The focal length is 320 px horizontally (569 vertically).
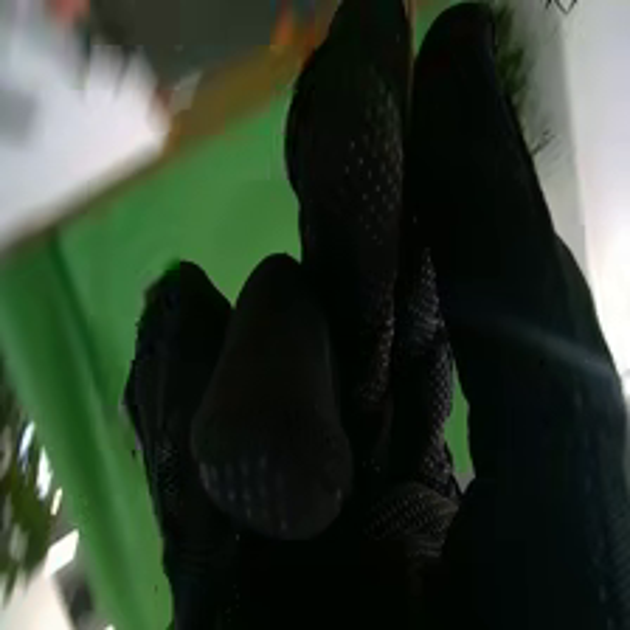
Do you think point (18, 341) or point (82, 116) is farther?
point (18, 341)

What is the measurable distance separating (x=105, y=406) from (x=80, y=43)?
1284 mm

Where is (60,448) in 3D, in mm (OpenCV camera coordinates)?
(-978, 290, 1195)

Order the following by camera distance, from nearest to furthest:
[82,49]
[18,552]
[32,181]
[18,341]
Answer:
[82,49] → [32,181] → [18,341] → [18,552]

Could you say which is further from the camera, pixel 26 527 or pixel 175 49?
pixel 26 527

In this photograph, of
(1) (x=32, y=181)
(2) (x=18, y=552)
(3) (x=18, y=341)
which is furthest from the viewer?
(2) (x=18, y=552)

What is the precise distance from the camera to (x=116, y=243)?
3.862 ft

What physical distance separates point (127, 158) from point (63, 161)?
2.60 inches

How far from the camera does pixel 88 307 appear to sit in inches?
46.97

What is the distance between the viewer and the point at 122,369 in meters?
1.23

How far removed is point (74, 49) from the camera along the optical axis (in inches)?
7.24

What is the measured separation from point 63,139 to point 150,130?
0.07 meters

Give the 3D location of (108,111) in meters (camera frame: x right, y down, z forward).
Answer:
(-0.165, -0.089, 0.248)

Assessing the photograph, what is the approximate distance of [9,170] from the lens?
0.24 meters

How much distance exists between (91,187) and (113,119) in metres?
0.11

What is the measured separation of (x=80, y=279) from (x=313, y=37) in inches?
48.89

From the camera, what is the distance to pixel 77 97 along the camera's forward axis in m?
0.22

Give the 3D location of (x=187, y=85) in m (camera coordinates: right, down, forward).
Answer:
(-0.115, -0.112, 0.276)

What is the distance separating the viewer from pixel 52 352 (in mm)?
1170

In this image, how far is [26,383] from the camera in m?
1.14

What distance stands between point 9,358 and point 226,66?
1.33 metres

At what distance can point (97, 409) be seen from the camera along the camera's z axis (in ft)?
4.00

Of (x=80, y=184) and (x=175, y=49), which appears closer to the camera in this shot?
(x=175, y=49)
